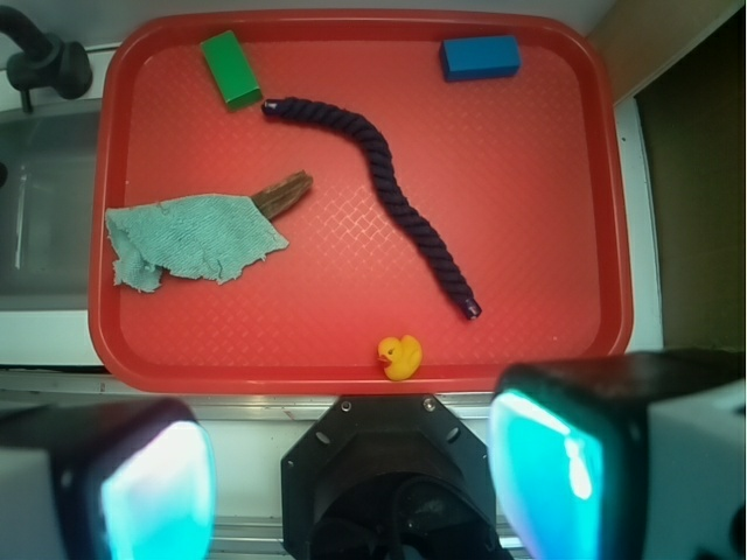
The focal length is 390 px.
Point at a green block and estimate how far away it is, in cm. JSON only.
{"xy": [230, 69], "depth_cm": 30.8}
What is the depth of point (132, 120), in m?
0.312
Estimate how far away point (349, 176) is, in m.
0.311
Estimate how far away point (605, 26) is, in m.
0.305
